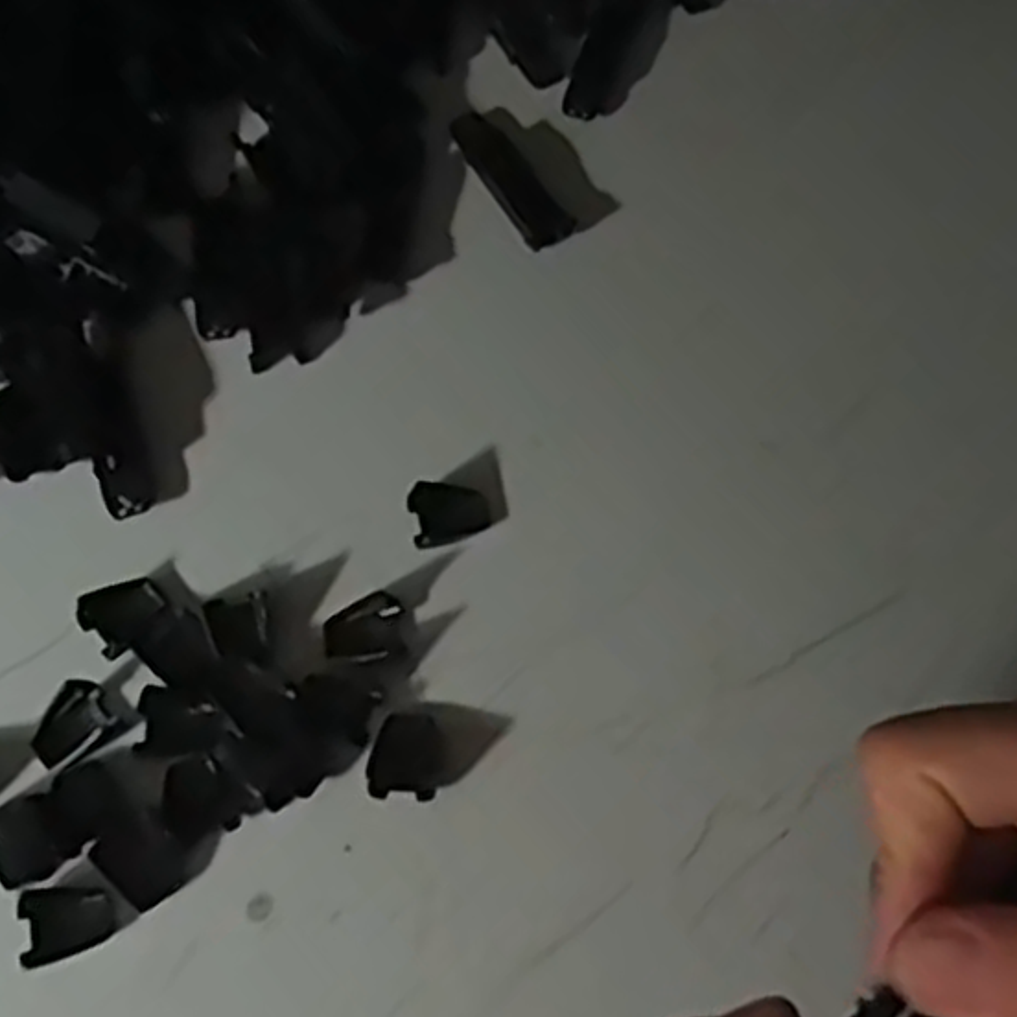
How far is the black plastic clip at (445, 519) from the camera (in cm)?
37.5
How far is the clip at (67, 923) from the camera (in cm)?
32.0
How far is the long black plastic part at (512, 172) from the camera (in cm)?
43.5
